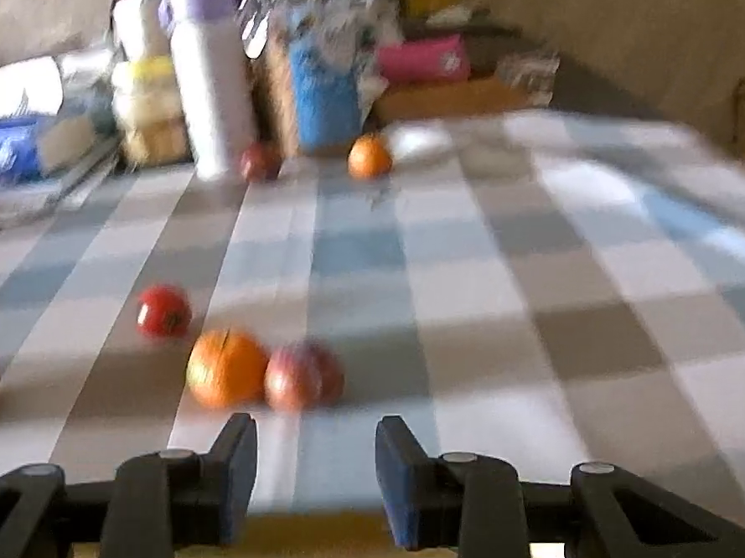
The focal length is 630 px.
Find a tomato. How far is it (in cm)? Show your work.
Pixel: (163, 306)
Endpoints: (137, 311), (191, 311)
Size in the image = 191 - 137 = 54 px
Physical size ≈ 3.2 cm
Depth = focal length · physical size / size in the image = 630 · 3.2 / 54 = 37.3 cm
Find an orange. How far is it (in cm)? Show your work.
Pixel: (224, 374)
Endpoints: (186, 369), (266, 369)
Size in the image = 266 - 186 = 80 px
Physical size ≈ 4.0 cm
Depth = focal length · physical size / size in the image = 630 · 4.0 / 80 = 31.5 cm
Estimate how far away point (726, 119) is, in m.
1.628
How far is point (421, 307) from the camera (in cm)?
36.5
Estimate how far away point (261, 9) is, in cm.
52.9
